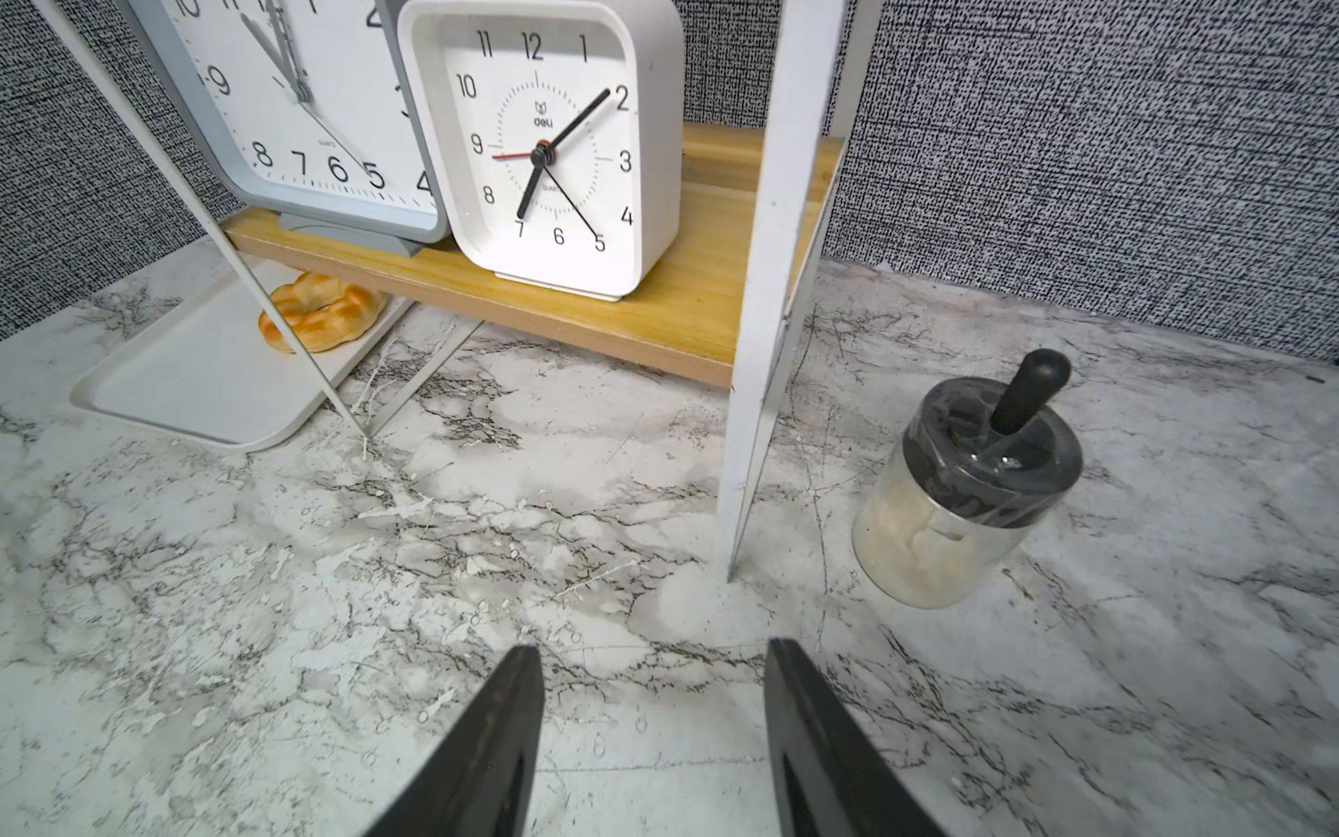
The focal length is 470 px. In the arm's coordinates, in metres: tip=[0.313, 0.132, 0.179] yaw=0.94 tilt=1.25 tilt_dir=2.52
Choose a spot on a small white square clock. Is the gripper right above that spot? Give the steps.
Small white square clock: pixel (546, 85)
Spot straight below the gripper: (669, 803)
Gap right in the image ≈ -0.035 m
Gap up in the image ≈ 0.148 m
Image right, in the arm's axes = (cos(yaw), sin(yaw)) = (cos(0.94), sin(0.94)) = (0.590, 0.808)
Image up, in the arm's axes = (-sin(yaw), cos(yaw)) = (-0.808, 0.590)
Move = gap right × image right + gap up × image up = -0.035 × (0.590, 0.808) + 0.148 × (-0.808, 0.590) = (-0.140, 0.059) m
Goal = tip + move = (0.313, 0.132) + (-0.140, 0.059) = (0.173, 0.191) m
Distance to move = √((-0.140)² + 0.059²) = 0.152 m
Lined up (within 0.02 m)? 0.152 ≥ 0.02, so no
